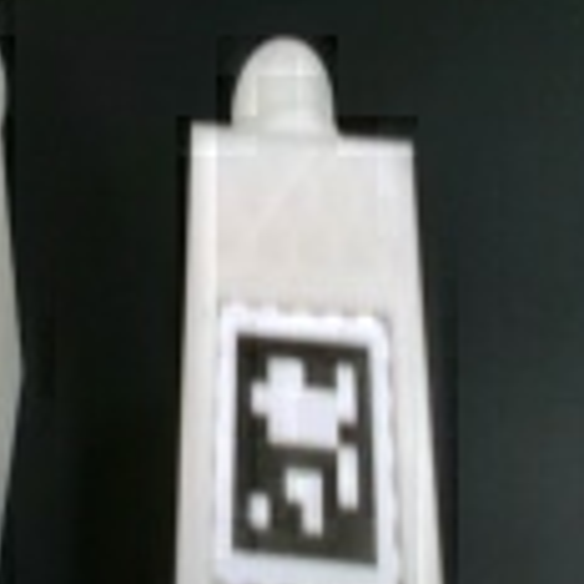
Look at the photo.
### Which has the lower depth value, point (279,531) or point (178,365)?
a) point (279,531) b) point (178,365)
a)

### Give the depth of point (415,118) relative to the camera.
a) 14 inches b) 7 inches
b)

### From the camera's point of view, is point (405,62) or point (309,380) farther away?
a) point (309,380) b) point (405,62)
b)

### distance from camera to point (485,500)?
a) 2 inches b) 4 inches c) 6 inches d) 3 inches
c)

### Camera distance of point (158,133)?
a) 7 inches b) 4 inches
a)

